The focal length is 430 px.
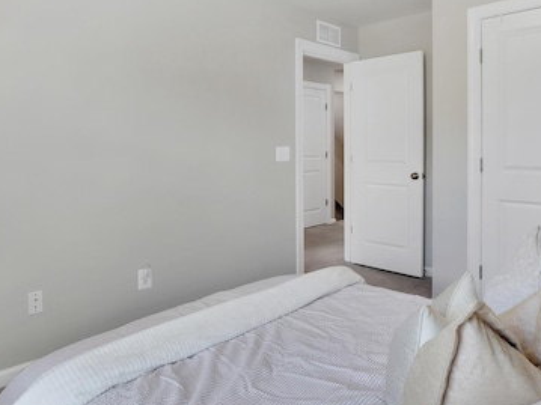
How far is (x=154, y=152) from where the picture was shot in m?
2.82

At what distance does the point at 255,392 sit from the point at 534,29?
8.66ft

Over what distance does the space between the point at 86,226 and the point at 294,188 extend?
5.68ft

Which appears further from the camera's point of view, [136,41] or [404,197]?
[404,197]

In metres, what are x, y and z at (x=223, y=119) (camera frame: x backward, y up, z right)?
(-3.17, 0.62, -0.34)

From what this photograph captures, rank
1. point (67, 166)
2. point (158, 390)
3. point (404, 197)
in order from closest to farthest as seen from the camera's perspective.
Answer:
point (158, 390)
point (67, 166)
point (404, 197)

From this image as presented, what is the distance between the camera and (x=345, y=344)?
1.49m

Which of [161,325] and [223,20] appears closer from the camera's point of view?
[161,325]

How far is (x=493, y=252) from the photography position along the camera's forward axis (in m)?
2.86

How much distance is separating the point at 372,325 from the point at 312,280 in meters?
0.39

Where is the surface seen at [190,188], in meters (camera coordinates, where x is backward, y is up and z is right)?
(-3.03, 0.11, -0.54)

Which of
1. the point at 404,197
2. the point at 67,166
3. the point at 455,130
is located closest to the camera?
the point at 67,166

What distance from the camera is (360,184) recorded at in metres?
4.24

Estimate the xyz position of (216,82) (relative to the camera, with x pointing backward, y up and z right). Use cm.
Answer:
(-310, 88, -39)

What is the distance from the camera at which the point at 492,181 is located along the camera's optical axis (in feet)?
9.24

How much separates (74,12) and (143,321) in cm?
175

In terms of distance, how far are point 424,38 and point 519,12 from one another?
1.27 metres

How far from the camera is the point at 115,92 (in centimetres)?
259

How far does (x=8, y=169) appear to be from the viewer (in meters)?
2.26

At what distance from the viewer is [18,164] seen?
2289 millimetres

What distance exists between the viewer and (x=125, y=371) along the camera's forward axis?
1.29 meters

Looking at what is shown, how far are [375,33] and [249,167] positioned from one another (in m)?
1.99

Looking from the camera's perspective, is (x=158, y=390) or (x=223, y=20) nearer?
(x=158, y=390)
